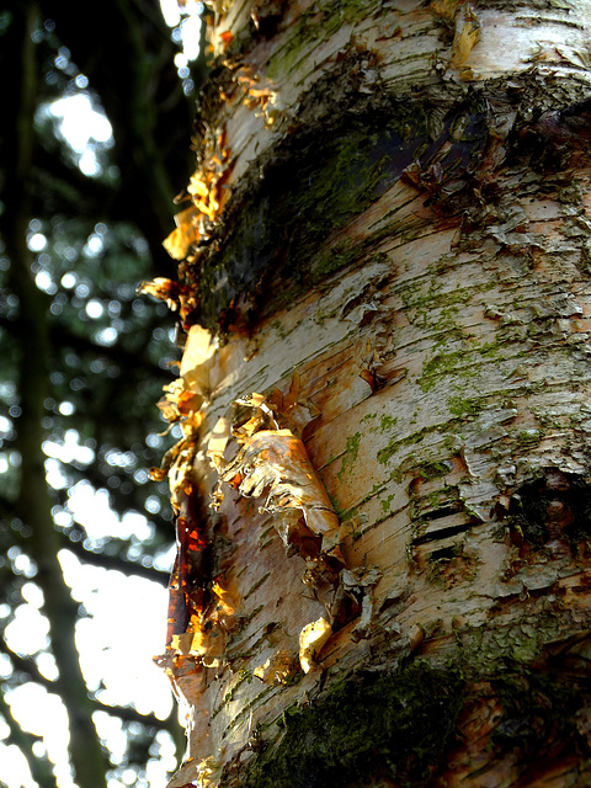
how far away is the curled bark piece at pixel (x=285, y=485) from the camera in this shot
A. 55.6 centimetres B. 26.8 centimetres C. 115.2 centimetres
A
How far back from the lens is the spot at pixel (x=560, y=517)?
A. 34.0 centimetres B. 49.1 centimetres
B
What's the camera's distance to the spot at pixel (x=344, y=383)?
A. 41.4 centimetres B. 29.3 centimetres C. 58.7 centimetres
C
